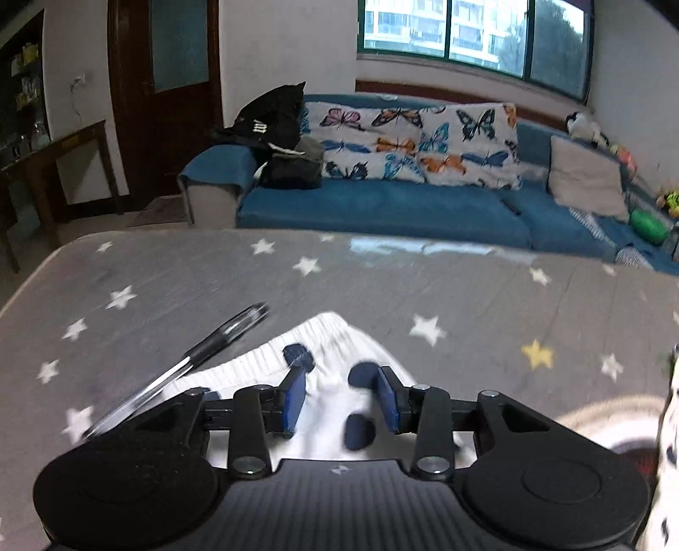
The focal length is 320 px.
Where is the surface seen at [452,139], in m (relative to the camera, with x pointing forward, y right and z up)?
(1.379, 0.566, 0.800)

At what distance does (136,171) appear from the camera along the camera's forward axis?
5.989 feet

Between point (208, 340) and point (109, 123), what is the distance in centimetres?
240.1

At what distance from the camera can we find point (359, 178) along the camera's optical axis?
1.33m

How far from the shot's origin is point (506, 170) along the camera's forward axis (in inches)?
55.37

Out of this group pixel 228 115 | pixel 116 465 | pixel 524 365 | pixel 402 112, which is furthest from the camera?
pixel 228 115

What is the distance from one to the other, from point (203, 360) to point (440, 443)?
0.15 meters

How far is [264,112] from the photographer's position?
1359 millimetres

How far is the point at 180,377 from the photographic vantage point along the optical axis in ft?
0.53

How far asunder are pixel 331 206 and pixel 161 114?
1.62m

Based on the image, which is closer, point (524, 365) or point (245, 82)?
point (524, 365)

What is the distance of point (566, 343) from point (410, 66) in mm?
2278

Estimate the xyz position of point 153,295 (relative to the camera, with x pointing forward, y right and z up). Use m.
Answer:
(0.221, -0.151, 0.001)

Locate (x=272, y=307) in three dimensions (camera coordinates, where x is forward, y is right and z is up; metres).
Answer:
(0.215, -0.047, -0.007)

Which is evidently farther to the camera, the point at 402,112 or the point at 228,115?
the point at 228,115

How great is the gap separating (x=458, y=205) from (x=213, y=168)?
954 mm

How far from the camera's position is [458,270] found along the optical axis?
0.845ft

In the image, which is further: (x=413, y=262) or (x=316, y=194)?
(x=316, y=194)

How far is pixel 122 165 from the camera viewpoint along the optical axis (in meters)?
1.74

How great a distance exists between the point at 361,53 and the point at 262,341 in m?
2.40

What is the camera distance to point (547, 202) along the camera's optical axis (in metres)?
1.35

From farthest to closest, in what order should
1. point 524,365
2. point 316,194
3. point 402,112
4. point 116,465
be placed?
point 402,112 → point 316,194 → point 524,365 → point 116,465

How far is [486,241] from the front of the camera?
1038mm
